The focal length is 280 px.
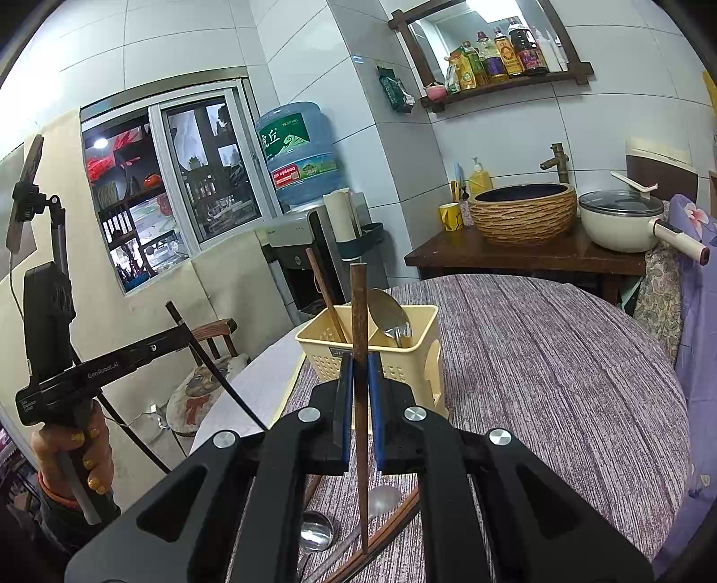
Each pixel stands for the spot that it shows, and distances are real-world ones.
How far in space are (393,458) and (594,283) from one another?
2.580 ft

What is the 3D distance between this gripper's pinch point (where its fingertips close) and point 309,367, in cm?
39.1

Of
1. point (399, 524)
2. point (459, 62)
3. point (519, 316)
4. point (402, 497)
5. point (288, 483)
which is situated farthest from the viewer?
point (459, 62)

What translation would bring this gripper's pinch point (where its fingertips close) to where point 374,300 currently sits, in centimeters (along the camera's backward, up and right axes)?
(-15.4, 2.6, 1.5)

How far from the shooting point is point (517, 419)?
26.0 cm

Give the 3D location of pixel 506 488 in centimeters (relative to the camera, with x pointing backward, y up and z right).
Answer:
(-4.6, -4.7, 3.5)

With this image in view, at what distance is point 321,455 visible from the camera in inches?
2.59

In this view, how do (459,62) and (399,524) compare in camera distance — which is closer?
(399,524)

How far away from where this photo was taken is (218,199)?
101.9 cm

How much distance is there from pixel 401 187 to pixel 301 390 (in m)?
0.771

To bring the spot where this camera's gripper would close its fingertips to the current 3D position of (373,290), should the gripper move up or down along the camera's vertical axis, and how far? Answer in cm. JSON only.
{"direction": "up", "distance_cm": 3.6}

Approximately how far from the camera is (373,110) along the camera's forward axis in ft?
2.668

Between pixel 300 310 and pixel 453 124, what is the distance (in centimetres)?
106.3

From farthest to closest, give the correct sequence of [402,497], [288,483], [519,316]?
[519,316] > [402,497] > [288,483]

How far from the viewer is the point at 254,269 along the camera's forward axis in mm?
1084

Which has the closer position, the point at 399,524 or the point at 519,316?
the point at 399,524

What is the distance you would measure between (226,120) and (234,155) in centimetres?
18.1

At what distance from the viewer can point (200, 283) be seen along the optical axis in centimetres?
93.0

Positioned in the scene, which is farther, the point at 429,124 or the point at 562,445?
the point at 429,124

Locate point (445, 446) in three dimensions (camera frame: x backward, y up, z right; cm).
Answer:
(-6.3, -4.2, 2.3)

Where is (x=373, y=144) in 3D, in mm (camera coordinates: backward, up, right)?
(-875, 512, 50)

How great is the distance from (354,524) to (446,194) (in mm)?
1209

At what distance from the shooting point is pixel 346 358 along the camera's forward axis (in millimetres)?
115

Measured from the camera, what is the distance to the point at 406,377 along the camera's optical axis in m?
0.231

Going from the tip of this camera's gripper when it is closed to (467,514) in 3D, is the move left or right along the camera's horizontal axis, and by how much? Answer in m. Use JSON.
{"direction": "right", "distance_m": 0.022}

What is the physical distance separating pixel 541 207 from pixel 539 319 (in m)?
0.375

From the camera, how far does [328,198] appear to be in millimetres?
841
